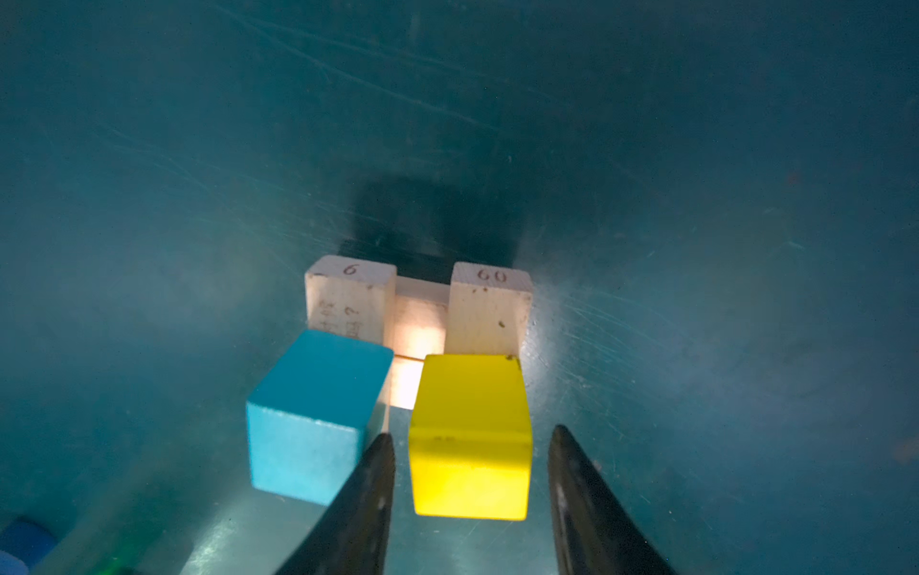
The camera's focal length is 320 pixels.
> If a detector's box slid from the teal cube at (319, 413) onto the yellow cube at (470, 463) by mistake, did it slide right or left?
right
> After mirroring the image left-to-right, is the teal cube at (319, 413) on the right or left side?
right
